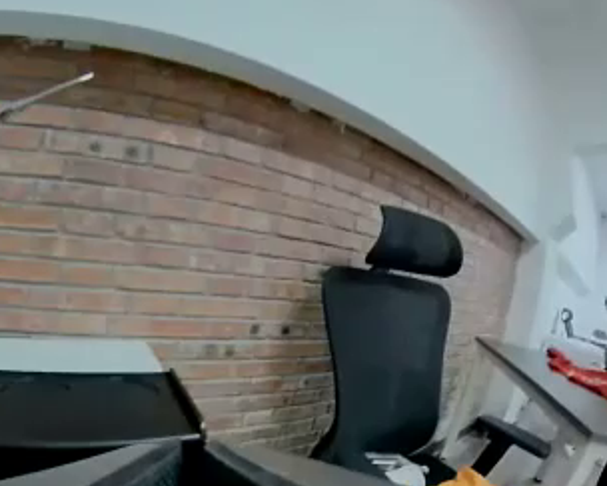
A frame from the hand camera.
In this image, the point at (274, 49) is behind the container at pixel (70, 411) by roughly 19.5 in.
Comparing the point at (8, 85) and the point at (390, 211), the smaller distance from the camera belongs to the point at (8, 85).
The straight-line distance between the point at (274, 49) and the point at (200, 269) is 22.6 in.
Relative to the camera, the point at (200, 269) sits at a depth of 29.1 in.
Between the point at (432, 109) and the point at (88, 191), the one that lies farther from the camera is the point at (432, 109).
